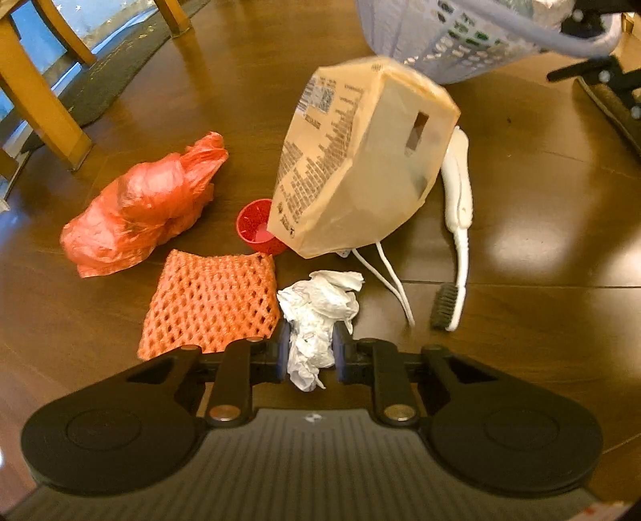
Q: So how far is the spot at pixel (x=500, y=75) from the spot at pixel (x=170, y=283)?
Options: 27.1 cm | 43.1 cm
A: 43.1 cm
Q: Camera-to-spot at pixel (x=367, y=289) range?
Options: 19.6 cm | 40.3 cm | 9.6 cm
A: 19.6 cm
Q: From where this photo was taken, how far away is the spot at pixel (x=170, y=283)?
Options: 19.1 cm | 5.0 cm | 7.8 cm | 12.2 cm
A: 19.1 cm
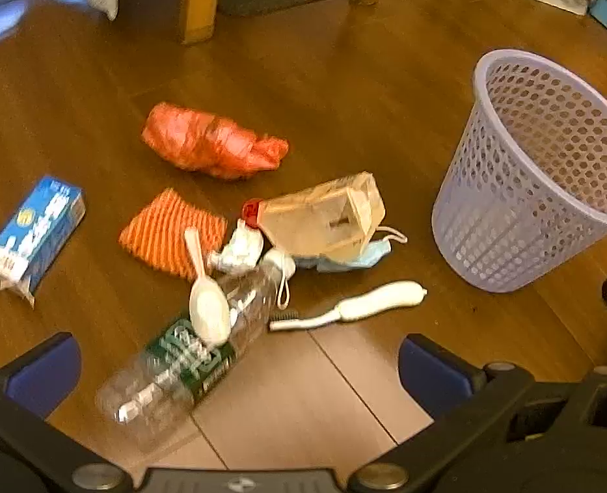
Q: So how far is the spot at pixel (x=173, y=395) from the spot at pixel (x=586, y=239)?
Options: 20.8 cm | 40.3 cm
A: 40.3 cm
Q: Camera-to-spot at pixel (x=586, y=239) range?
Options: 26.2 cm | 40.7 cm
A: 40.7 cm
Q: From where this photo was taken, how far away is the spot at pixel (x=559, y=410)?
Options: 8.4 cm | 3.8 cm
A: 8.4 cm
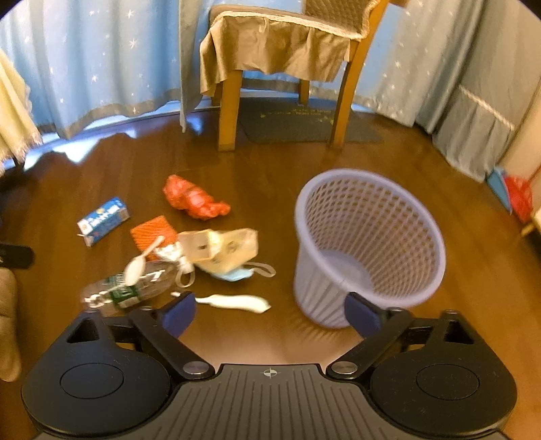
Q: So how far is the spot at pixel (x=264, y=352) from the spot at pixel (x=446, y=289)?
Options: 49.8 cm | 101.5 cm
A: 49.8 cm
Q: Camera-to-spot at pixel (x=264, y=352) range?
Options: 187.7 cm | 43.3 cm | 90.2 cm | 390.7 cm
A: 43.3 cm
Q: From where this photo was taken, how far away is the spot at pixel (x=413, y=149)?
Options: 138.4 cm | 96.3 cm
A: 96.3 cm
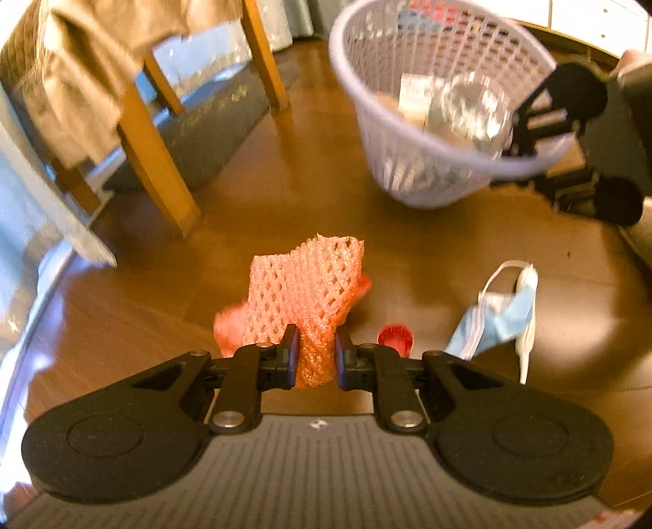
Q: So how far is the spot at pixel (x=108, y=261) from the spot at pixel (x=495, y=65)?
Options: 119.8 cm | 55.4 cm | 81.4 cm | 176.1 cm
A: 55.4 cm
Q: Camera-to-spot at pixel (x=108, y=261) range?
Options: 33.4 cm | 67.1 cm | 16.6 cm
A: 33.4 cm
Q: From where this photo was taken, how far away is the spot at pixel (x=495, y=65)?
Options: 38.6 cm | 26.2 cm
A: 26.2 cm
